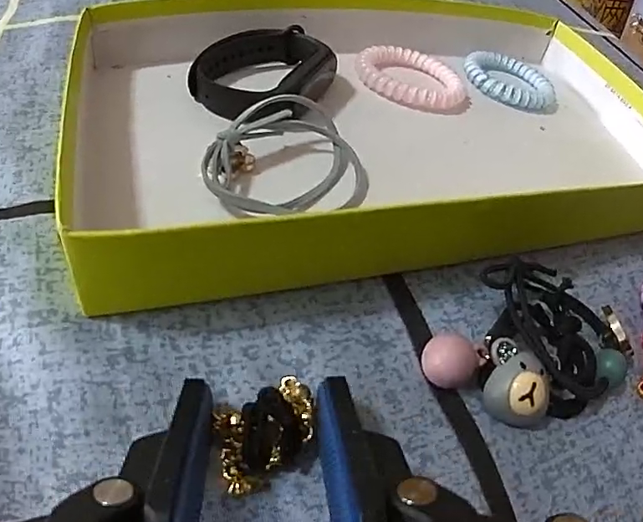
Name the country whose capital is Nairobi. Kenya
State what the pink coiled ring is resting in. A shallow yellow-green box
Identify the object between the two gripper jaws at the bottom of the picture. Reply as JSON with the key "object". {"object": "black band with gold chain"}
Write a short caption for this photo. Gripper reaching for a hair accessory
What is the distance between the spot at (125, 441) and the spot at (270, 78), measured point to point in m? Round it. 0.17
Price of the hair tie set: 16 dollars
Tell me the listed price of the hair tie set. The hair tie set costs 16 dollars.
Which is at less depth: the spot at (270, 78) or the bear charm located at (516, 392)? bear charm located at (516, 392)
